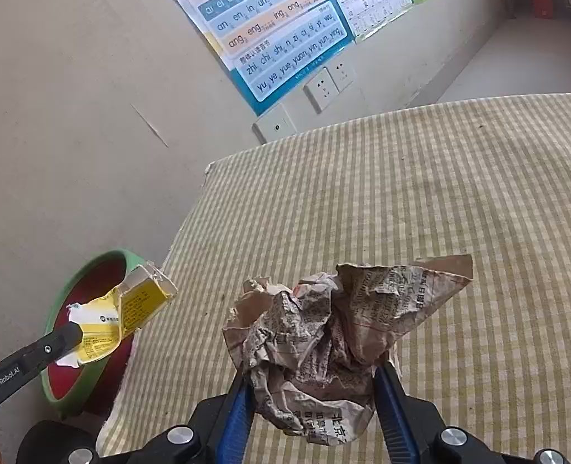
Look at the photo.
Question: Determine the distance from the crumpled newspaper ball seen at (x=335, y=342) to the carton seen at (x=130, y=314).
(A) 21.7 cm (B) 12.1 cm (C) 6.8 cm
Answer: A

Question: How far does the crumpled newspaper ball seen at (x=335, y=342) lie from the point of view of this shot?
(A) 17.4 cm (B) 3.6 cm (C) 6.1 cm (D) 10.3 cm
Answer: D

Question: Which one's further back, point (x=313, y=116) or point (x=242, y=157)?
(A) point (x=242, y=157) (B) point (x=313, y=116)
Answer: B

Question: What's the camera's distance to the bin seen at (x=78, y=286)?
(A) 30.6 cm (B) 48.2 cm
Answer: B

